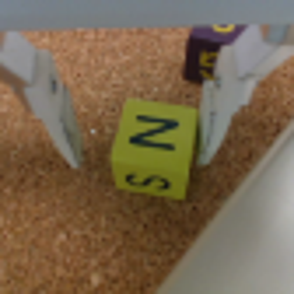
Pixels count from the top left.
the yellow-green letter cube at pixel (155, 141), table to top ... 3.4 cm
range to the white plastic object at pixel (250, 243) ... 22.0 cm
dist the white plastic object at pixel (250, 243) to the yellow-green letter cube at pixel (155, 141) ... 9.9 cm
